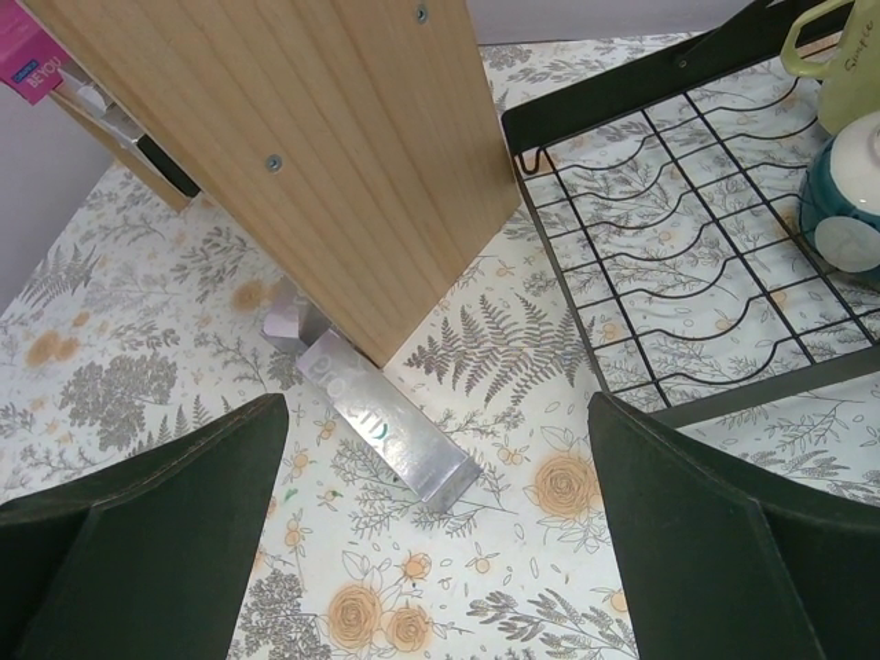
**To get the yellow-green mug over to the silver box near [417, 450], would it have to go right or left in the image?**
Left

**is the yellow-green mug down or up from the silver box near [417, 450] in the photo? one word answer**
Up

**Does the gripper overshoot the silver box near [417, 450] with its fingertips when it advances 48 mm in its pointing direction?**
No

